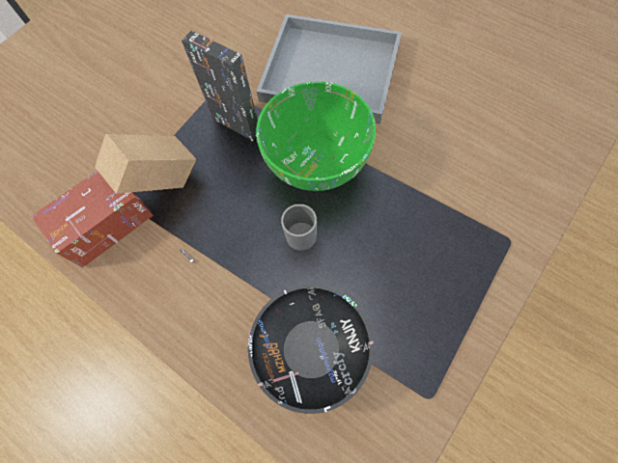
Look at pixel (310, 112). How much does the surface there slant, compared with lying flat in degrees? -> 60 deg.
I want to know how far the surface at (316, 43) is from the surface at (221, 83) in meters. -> 0.222 meters.
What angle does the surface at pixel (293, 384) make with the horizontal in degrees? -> 40 deg.
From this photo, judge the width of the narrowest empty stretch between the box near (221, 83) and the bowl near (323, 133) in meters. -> 0.022 meters.
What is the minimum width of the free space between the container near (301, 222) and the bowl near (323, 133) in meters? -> 0.022 meters.
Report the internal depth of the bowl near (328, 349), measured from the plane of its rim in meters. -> 0.032 meters.
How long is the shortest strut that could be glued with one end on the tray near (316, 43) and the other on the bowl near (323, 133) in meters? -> 0.021 meters.
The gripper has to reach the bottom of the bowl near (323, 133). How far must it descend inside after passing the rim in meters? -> 0.070 meters.
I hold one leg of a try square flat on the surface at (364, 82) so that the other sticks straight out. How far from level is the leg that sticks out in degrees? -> 90 deg.
